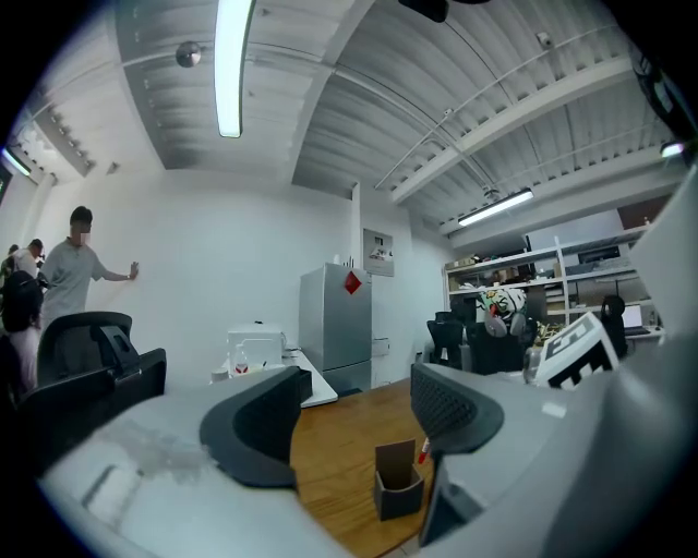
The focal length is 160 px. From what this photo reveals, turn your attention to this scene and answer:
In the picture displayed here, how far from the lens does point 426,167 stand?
63.43 inches

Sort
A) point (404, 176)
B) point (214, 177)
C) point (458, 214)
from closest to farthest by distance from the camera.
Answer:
1. point (214, 177)
2. point (404, 176)
3. point (458, 214)

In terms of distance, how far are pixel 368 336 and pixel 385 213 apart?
1614 mm

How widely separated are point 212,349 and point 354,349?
136.0 cm

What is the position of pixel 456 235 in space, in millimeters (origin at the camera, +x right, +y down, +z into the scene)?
(2229, -952, 3083)

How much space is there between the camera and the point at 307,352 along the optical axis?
1.34 m

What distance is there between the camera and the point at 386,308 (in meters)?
1.91

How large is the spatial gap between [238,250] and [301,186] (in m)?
1.08

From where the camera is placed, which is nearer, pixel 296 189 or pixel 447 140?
pixel 447 140

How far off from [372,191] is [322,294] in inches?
65.78

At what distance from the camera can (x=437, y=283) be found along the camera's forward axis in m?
2.76

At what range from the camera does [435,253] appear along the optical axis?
2848mm

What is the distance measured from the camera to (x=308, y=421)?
0.48 m

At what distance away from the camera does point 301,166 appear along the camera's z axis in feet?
5.69

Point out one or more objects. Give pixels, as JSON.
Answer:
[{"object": "pen holder", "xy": [399, 486]}]

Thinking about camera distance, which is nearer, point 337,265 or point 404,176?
point 337,265

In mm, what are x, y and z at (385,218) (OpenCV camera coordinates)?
(459, -835, 2099)

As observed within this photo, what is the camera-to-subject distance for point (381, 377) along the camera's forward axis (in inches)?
69.02
